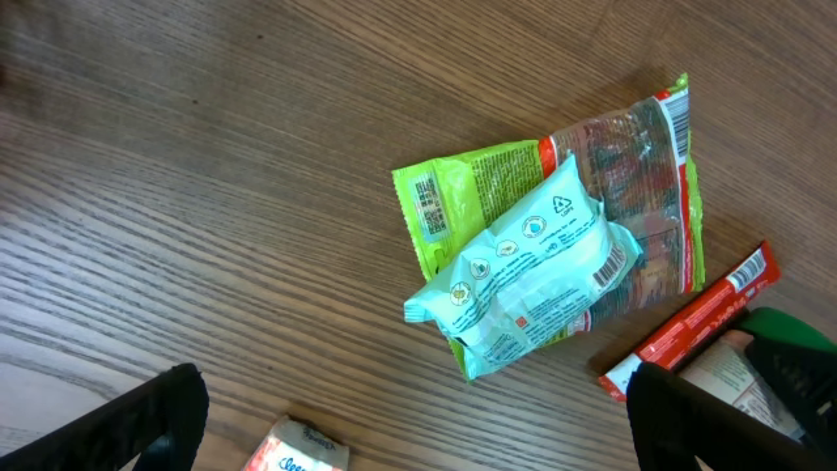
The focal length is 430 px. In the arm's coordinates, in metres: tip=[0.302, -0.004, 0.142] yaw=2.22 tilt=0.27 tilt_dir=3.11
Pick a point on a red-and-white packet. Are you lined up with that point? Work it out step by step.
Red-and-white packet: at (701, 318)
Going straight down, the gripper lands at: (372, 228)
Offset right in the picture ≈ 0.225 m
Offset up in the picture ≈ -0.068 m
Picture right, in the arm's axes = (cos(yaw), sin(yaw)) = (cos(2.22), sin(2.22)) = (-0.605, 0.797)
Picture up, in the arm's axes = (-sin(yaw), cos(yaw)) = (-0.797, -0.605)
Move = offset right · picture right + offset up · picture up = 0.225 · (-0.605, 0.797) + (-0.068) · (-0.797, -0.605) = (-0.082, 0.220) m
New position = tip + move = (0.302, -0.004) + (-0.082, 0.220) = (0.220, 0.216) m
Distance to move = √((-0.082)² + 0.220²) = 0.235 m
Lined up (within 0.02 m)? 0.235 ≥ 0.02, so no
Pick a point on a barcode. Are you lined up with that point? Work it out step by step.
Barcode: at (751, 268)
Going straight down, the gripper lands at: (372, 228)
Offset right in the picture ≈ 0.263 m
Offset up in the picture ≈ -0.035 m
Picture right, in the arm's axes = (cos(yaw), sin(yaw)) = (cos(2.22), sin(2.22)) = (-0.605, 0.797)
Picture up, in the arm's axes = (-sin(yaw), cos(yaw)) = (-0.797, -0.605)
Move = offset right · picture right + offset up · picture up = 0.263 · (-0.605, 0.797) + (-0.035) · (-0.797, -0.605) = (-0.131, 0.231) m
New position = tip + move = (0.302, -0.004) + (-0.131, 0.231) = (0.171, 0.227) m
Distance to move = √((-0.131)² + 0.231²) = 0.266 m
Lined up (within 0.02 m)? 0.266 ≥ 0.02, so no
